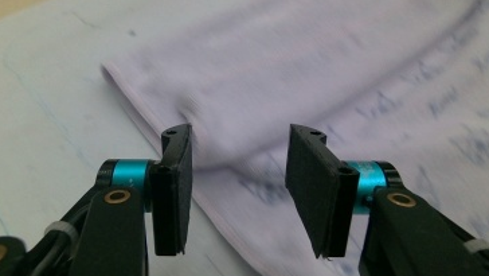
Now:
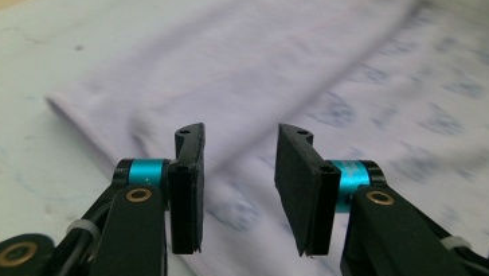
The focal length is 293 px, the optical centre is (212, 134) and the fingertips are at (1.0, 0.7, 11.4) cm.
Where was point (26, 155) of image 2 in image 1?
[86, 133]
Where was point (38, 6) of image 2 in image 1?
out of view
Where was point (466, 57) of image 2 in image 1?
out of view
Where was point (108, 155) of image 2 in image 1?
[154, 129]
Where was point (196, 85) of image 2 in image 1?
[242, 69]
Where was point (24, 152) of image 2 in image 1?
[84, 130]
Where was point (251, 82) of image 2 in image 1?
[298, 71]
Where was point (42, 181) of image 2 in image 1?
[100, 156]
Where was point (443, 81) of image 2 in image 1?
out of view
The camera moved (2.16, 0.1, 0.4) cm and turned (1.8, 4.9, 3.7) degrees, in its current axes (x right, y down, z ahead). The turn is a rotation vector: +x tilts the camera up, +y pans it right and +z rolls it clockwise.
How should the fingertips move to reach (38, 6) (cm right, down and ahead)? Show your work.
In image 1: out of view, so can't triangulate
Estimated depth ≈ 26.8 cm
Right of the camera ≈ -16.1 cm
Down from the camera ≈ -11.9 cm
From the fingertips = (right, down, depth) − fingertips = (-16.1, -11.9, 26.8) − (1.0, 0.7, 11.4) = (-17.1, -12.6, 15.4) cm
Is that point where the fingertips would close? no
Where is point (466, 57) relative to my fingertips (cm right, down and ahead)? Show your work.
In image 1: out of view, so can't triangulate
Estimated depth ≈ 25.5 cm
Right of the camera ≈ 22.4 cm
Down from the camera ≈ -6.8 cm
From the fingertips = (right, down, depth) − fingertips = (22.4, -6.8, 25.5) − (1.0, 0.7, 11.4) = (21.4, -7.5, 14.1) cm
Is that point where the fingertips would close? no
